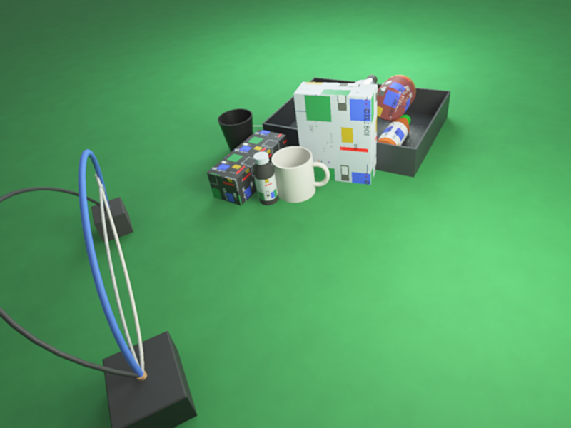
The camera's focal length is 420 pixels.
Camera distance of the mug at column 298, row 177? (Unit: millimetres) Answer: 905
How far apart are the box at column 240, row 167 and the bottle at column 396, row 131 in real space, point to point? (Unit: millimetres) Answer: 389
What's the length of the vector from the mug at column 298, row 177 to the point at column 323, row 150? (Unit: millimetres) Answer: 96
